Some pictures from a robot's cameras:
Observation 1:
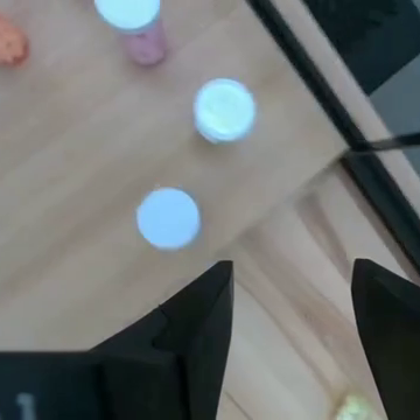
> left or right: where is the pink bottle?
Left.
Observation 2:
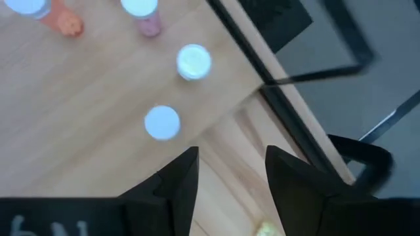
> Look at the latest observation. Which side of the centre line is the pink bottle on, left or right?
Left.
